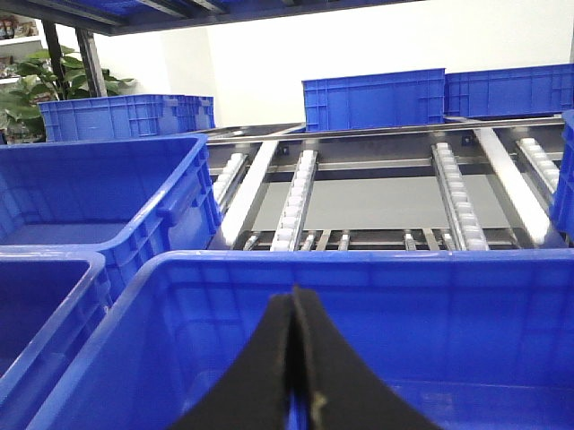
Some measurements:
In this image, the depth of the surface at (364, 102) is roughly 1.41 m.
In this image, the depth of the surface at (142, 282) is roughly 0.41 m.
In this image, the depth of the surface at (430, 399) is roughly 0.44 m.
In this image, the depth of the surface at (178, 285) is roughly 0.45 m.
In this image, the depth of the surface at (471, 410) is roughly 0.43 m.
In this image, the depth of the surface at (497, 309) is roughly 0.40 m.
